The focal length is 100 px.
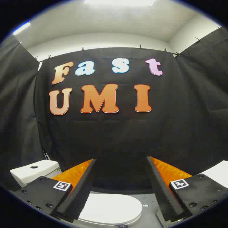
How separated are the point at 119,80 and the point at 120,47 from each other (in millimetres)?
875

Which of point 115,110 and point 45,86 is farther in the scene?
point 45,86

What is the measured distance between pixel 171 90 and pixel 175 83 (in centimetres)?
15.6

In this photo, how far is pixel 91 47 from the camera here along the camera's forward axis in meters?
1.48

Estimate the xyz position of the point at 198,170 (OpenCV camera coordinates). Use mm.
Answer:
(1155, 901, 860)

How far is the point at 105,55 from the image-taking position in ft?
4.44

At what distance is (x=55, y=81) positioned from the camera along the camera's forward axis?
1357mm

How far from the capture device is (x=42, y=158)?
43.04 inches

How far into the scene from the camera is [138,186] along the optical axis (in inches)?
41.38

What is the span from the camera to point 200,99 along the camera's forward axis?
956 millimetres

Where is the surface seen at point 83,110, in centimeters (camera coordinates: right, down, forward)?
(-37.1, -4.4, 120.8)

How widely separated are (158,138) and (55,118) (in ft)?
4.42

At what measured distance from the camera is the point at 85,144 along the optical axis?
1.18 metres

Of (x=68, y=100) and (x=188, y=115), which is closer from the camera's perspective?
(x=188, y=115)

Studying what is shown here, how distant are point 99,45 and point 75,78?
0.90 metres

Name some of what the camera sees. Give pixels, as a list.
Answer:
- flush button (34,166)
- toilet lid (110,208)

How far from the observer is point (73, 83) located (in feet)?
4.25
